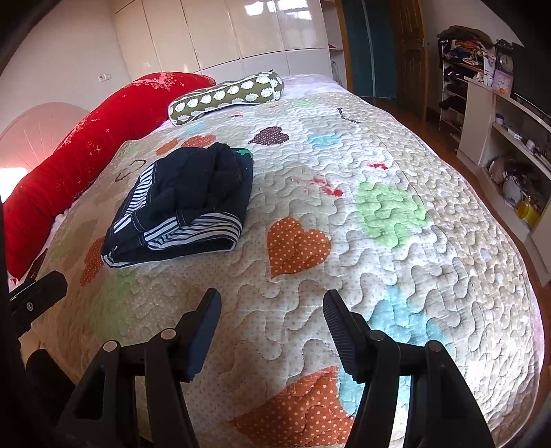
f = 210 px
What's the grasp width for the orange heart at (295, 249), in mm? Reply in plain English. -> It's about 53 millimetres across.
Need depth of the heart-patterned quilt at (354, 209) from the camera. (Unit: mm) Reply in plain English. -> Roughly 194 millimetres from the viewpoint.
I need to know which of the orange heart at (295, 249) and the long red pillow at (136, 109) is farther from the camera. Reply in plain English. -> The long red pillow, it's more distant.
